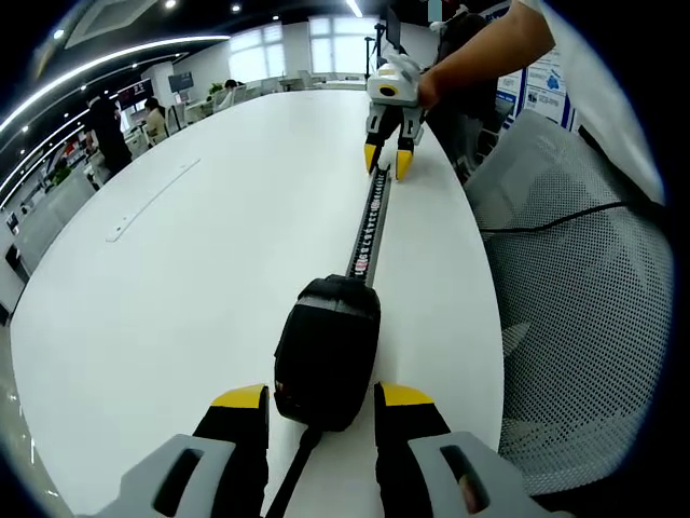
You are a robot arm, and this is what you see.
What's the depth to the spot at (x=276, y=171)?
36.2 centimeters
The spot at (x=468, y=398) — depth?
14.0 centimeters
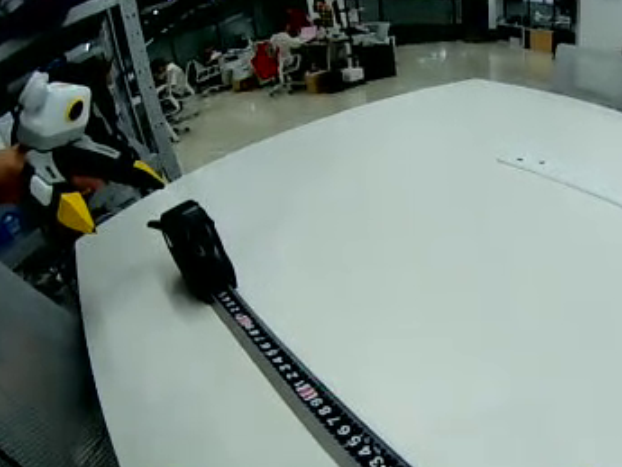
What's the depth to the spot at (x=201, y=175)?
69.5 centimeters
The spot at (x=448, y=370) — depth?
23.8 centimeters
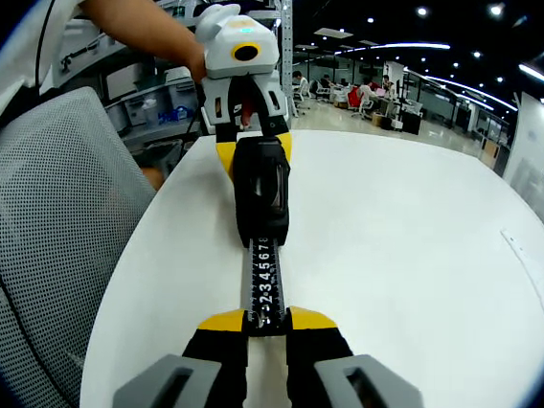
What's the depth to the spot at (x=137, y=223)?
23.0 centimeters
The spot at (x=124, y=74) — depth?
140.6 centimeters
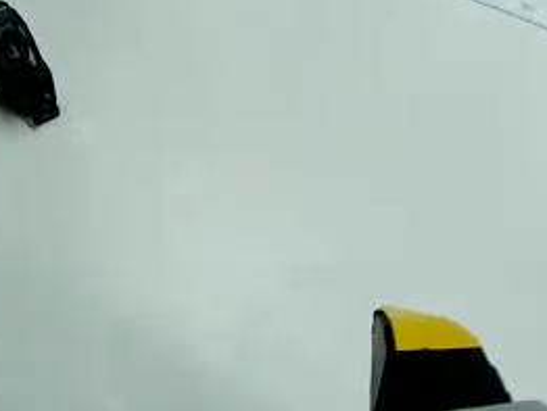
What's the depth to the spot at (x=431, y=328)?
10.7 centimeters
The spot at (x=107, y=180) — depth?
28.0 centimeters
